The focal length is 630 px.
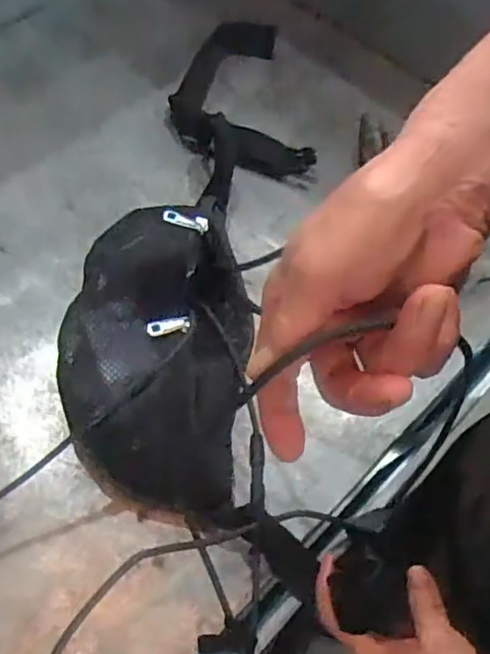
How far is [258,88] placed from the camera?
0.74 m

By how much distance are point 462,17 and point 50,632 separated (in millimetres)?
877

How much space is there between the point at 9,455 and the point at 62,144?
34.1cm

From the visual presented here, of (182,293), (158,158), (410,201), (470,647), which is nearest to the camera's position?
(410,201)

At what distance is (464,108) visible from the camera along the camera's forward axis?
267mm

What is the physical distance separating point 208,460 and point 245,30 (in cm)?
54.5

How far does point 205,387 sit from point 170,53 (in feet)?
1.53

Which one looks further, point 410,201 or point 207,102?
point 207,102

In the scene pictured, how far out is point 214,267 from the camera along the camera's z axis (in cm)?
50.4

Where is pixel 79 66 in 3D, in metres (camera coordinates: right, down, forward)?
(-0.187, -0.287, 0.727)

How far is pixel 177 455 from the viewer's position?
0.44 metres

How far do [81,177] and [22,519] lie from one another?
35.1cm

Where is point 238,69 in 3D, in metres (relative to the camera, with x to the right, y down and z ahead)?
(-0.011, -0.291, 0.765)

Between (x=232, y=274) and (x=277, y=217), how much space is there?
171mm

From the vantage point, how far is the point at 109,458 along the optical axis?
434mm

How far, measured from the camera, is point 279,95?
2.442 ft

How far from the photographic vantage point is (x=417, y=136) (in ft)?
0.86

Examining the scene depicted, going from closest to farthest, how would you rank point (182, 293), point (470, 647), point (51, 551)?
1. point (470, 647)
2. point (51, 551)
3. point (182, 293)

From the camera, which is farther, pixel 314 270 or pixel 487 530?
pixel 487 530

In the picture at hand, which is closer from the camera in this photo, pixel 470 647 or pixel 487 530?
pixel 470 647

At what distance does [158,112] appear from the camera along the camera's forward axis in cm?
70.8

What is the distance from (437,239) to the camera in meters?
0.27

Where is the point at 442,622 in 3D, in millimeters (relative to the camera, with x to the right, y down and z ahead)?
(128, 192, 400)
